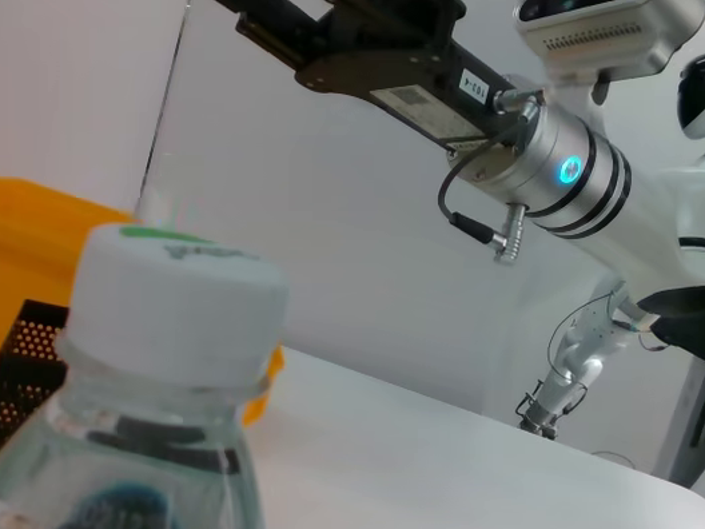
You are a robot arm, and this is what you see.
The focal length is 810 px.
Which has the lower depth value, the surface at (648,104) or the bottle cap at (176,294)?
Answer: the bottle cap at (176,294)
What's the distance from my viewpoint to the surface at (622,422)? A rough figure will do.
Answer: around 2431 millimetres
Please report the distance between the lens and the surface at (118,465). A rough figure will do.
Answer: around 117 millimetres
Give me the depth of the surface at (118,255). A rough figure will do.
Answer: around 114 millimetres
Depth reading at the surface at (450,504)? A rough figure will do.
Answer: around 521 millimetres
